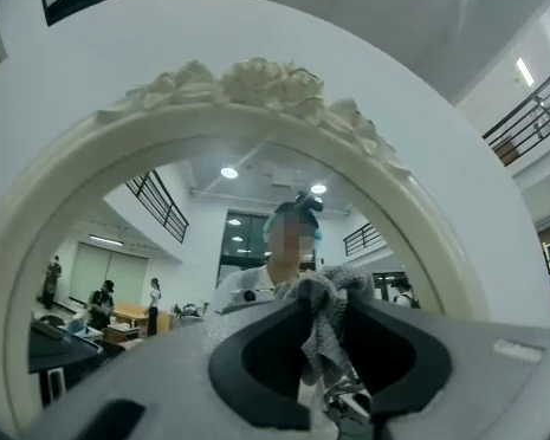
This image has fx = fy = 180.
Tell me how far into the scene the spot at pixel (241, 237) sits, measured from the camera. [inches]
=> Somewhere near 228.5 inches.
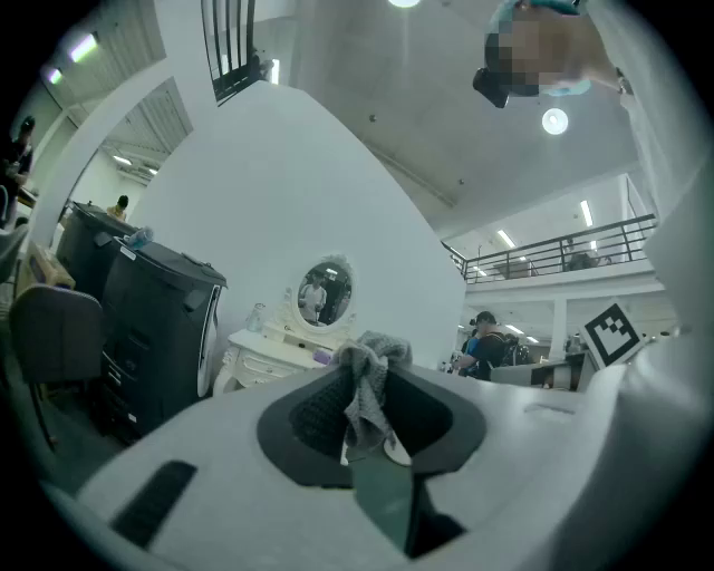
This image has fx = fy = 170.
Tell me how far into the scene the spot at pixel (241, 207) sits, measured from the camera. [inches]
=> Somewhere near 46.9 inches.
